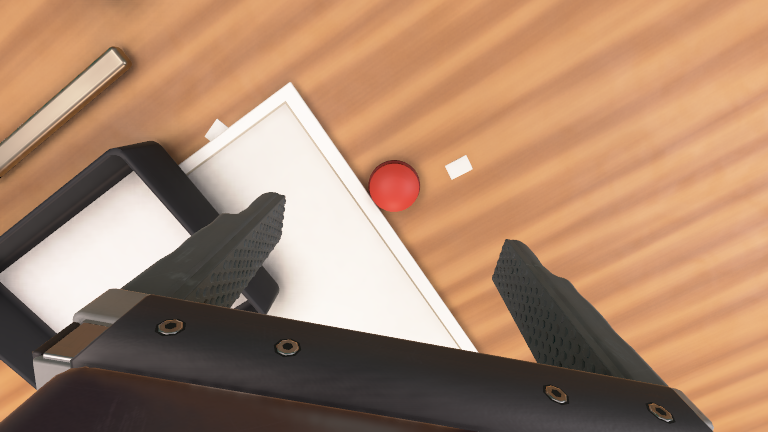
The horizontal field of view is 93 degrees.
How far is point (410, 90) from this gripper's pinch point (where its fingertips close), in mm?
169

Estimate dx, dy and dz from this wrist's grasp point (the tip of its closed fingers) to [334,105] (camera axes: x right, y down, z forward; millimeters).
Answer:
(-46, -106, 125)

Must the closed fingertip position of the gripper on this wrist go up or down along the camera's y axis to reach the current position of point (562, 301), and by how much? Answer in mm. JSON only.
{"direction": "down", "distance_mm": 19}

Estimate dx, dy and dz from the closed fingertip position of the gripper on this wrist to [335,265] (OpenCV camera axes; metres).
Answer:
(-0.052, 0.037, 0.173)

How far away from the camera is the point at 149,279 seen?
9.3 cm

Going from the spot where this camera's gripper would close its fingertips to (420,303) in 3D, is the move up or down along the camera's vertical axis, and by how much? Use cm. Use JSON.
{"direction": "down", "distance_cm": 7.7}

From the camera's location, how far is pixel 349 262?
357 mm

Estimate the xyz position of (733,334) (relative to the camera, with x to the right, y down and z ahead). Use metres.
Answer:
(0.362, 0.123, 0.378)

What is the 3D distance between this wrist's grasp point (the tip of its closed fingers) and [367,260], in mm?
174

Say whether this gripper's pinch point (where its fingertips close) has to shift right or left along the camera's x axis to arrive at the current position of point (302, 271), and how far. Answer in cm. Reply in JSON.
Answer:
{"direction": "left", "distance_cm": 8.5}

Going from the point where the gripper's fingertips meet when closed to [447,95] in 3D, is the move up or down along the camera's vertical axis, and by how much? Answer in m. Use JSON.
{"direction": "up", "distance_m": 0.113}

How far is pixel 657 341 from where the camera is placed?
38.2 centimetres

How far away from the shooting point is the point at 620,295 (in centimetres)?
36.6

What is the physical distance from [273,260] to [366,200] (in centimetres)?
11.2

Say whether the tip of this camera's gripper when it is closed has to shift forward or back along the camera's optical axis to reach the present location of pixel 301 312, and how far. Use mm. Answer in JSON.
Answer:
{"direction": "forward", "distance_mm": 191}

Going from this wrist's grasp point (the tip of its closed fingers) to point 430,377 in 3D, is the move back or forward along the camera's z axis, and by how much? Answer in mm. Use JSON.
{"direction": "back", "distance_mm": 120}

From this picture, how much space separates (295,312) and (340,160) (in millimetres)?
167

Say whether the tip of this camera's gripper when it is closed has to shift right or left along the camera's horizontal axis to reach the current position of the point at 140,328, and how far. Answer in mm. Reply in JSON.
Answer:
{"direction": "left", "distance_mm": 46}

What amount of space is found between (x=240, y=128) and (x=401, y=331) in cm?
25.1

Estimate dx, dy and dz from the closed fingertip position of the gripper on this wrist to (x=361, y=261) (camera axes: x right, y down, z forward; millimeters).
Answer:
(-26, 33, 171)
